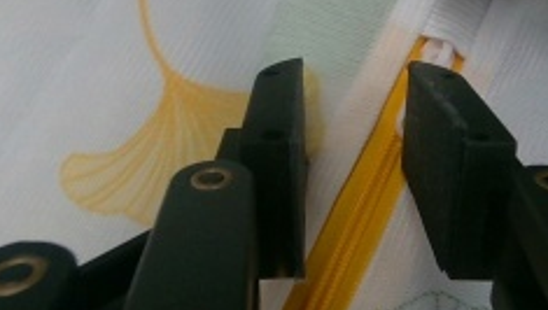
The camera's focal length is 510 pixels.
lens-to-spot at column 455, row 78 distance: 8cm
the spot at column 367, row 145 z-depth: 11cm
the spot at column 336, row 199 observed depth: 10cm
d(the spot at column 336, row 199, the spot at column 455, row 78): 4cm
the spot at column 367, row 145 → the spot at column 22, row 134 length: 7cm
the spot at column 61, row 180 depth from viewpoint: 11cm
